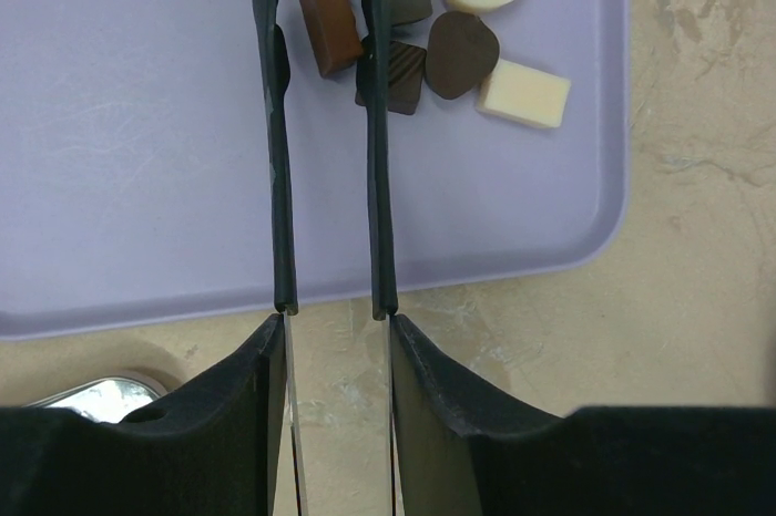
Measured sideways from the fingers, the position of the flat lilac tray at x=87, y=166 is 10.4 cm to the left.
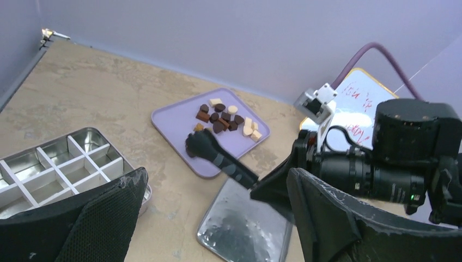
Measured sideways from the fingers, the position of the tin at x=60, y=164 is 26.8 cm to the left.
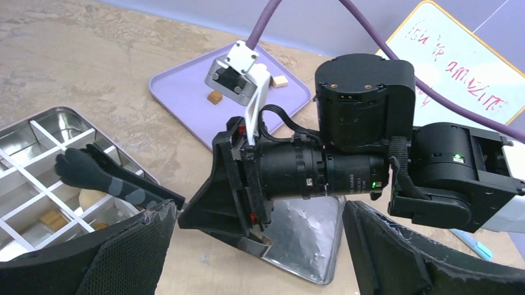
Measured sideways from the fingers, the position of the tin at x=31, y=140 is 30.7 cm to the left.
